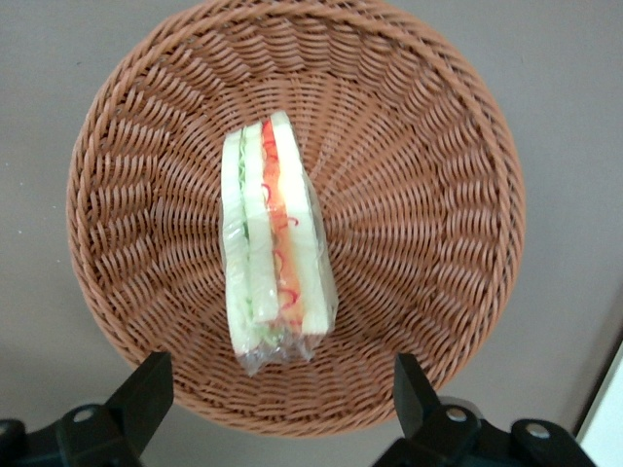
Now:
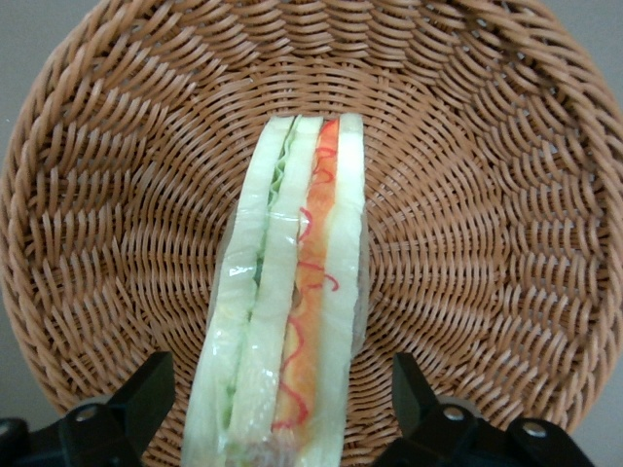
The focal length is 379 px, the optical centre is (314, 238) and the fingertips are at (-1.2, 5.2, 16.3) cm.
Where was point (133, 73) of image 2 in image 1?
[127, 141]
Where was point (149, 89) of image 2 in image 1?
[140, 147]
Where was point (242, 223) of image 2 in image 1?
[227, 206]
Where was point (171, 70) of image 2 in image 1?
[150, 129]
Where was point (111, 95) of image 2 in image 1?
[117, 161]
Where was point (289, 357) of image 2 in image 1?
[279, 271]
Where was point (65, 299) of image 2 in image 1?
[135, 310]
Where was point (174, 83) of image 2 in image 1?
[155, 137]
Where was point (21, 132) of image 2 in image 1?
[72, 204]
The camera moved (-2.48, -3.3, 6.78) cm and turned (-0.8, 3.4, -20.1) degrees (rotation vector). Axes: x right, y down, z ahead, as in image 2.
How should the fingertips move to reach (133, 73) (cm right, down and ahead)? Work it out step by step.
Same point in image 1: (127, 141)
Lens distortion: small
Without the rotation = (127, 141) rotated by (0.8, -3.4, 20.1) degrees = (145, 68)
Shift in x = 145 - 133 = 12 px
Pixels from centre = 145 - 314 = -169 px
Depth = (focal length * move right - pixels from centre * move ahead) / shift = (379 * (-2.48) - (-169) * 6.78) / 12 = (-939.92 - (-1145.82)) / 12 = 205.9 / 12 = 17.2 cm
Right of the camera = (x - centre x) * depth / focal length = (133 - 314) * 17.2 / 379 = -8.2 cm
Down from the camera = (y - centre y) * depth / focal length = (73 - 238) * 17.2 / 379 = -7.5 cm
Offset = (right, down, depth) - fingertips = (-8.2, -7.5, 17.2) - (-1.2, 5.2, 16.3) = (-7.0, -12.7, 0.9) cm
Is that point where the fingertips would close? no
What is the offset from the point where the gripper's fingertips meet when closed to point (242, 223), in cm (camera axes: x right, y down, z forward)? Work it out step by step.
Same point in image 1: (227, 206)
Lens distortion: small
Without the rotation = (227, 206) rotated by (0.8, -3.4, 20.1) degrees = (221, 168)
Shift in y = 168 - 223 = -55 px
Pixels from centre = 168 - 238 = -70 px
Depth = (focal length * move down - pixels from centre * move ahead) / shift = (379 * (-3.3) - (-70) * 6.78) / (-55) = (-1250.7 - (-474.6)) / (-55) = -776.1 / (-55) = 14.1 cm
Right of the camera = (x - centre x) * depth / focal length = (242 - 314) * 14.1 / 379 = -2.7 cm
Down from the camera = (y - centre y) * depth / focal length = (223 - 238) * 14.1 / 379 = -0.6 cm
Offset = (right, down, depth) - fingertips = (-2.7, -0.6, 14.1) - (-1.2, 5.2, 16.3) = (-1.5, -5.8, -2.2) cm
Is that point where the fingertips would close? no
